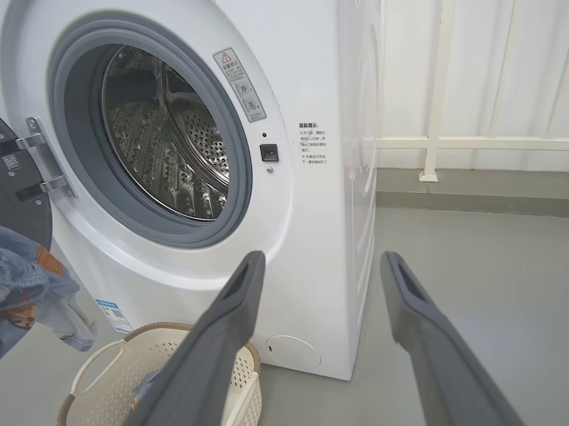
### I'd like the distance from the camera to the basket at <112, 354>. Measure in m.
Maybe 0.53 meters.

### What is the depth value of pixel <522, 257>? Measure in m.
The depth is 0.75 meters.

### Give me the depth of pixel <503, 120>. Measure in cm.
The depth is 93 centimeters.

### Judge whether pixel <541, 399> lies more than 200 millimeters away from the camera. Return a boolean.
True

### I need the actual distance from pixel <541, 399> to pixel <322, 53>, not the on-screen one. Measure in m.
They're about 0.64 meters apart.

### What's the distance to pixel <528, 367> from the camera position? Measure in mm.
Estimated at 495 millimeters.

